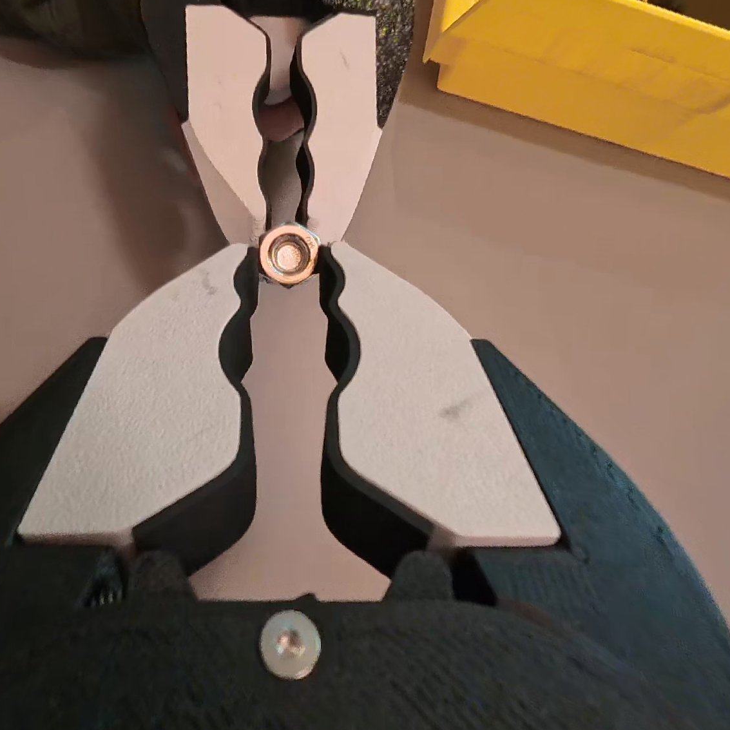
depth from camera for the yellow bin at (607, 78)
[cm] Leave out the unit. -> 26.9
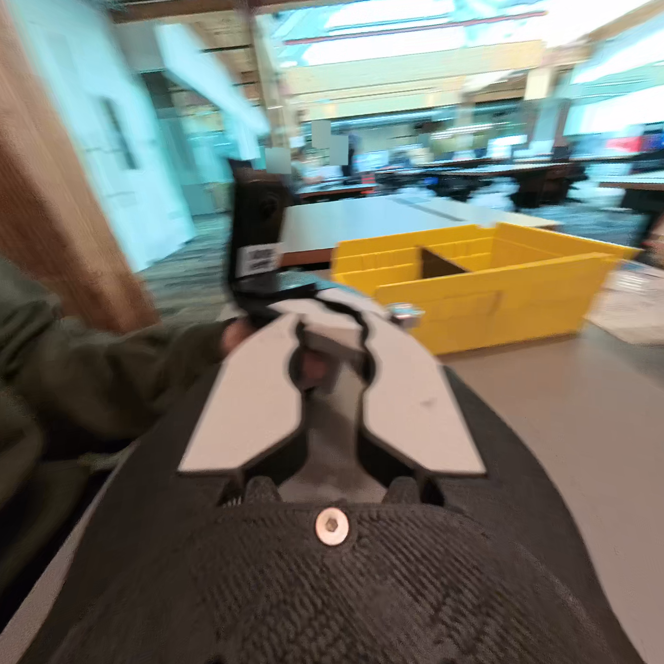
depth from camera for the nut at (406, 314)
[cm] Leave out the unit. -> 16.0
